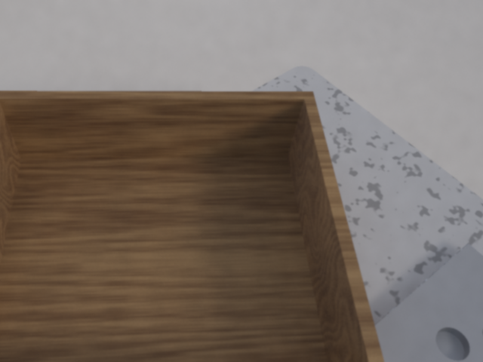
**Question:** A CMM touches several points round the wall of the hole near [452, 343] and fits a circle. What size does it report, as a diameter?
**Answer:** roughly 0.7 in

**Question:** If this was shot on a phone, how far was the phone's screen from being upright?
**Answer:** roughly 53°

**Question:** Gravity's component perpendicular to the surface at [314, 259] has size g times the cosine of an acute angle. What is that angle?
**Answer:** roughly 90°

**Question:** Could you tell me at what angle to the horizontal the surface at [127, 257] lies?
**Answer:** roughly 0°

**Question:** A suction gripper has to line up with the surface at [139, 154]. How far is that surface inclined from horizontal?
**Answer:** roughly 87°

